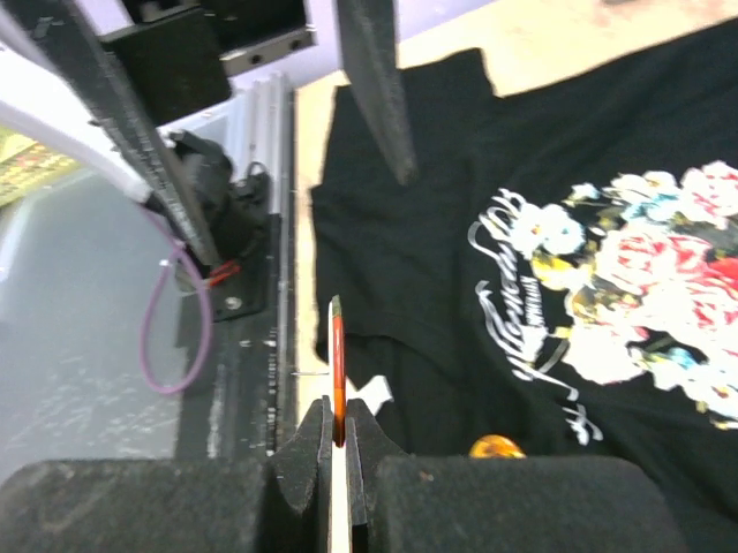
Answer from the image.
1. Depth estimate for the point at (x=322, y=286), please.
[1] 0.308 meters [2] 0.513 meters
[2]
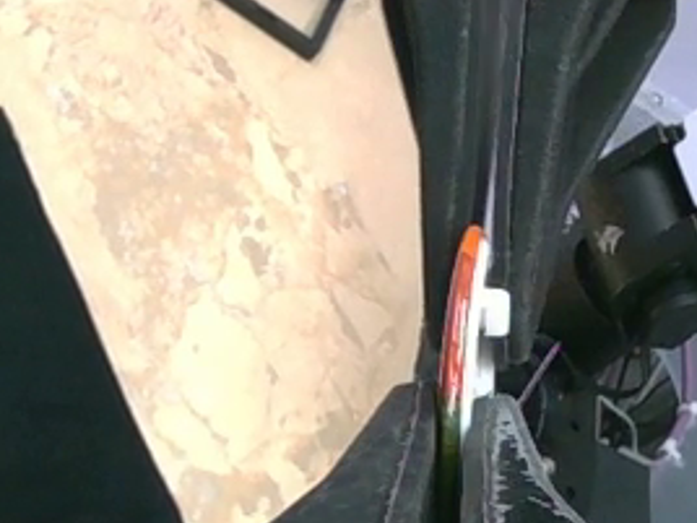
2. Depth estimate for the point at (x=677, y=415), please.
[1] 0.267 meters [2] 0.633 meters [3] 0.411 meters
[2]
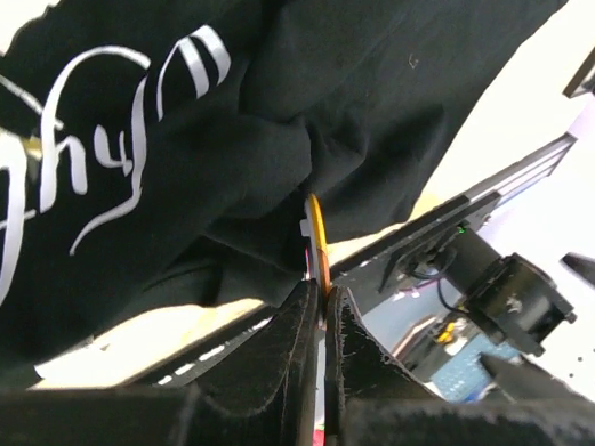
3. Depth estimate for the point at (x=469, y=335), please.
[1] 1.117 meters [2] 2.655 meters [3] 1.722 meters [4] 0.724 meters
[1]
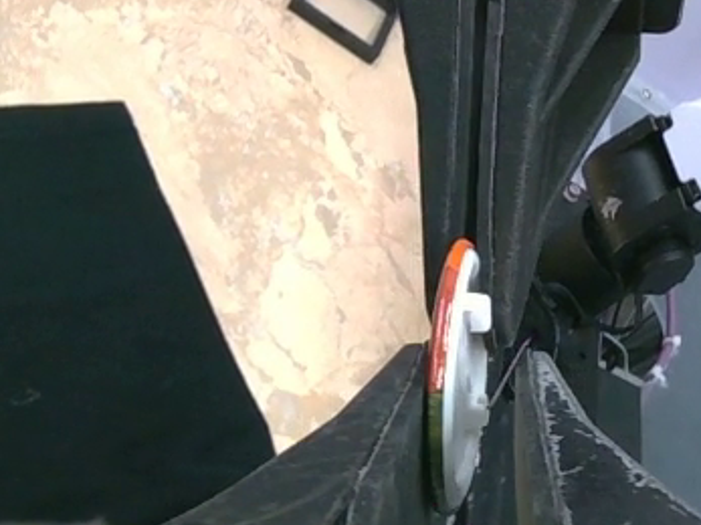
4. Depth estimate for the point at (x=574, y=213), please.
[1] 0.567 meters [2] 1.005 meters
[1]
